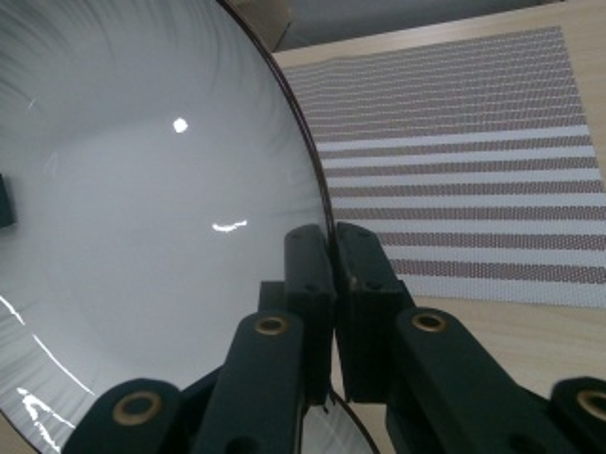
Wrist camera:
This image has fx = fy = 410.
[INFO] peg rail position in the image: Not in this picture.
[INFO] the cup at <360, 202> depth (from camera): Can't see any cup.
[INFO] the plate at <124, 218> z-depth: 17 centimeters.
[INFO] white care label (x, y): No white care label in this image.
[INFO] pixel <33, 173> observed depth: 17 centimeters.
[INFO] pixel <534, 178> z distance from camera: 28 centimeters.
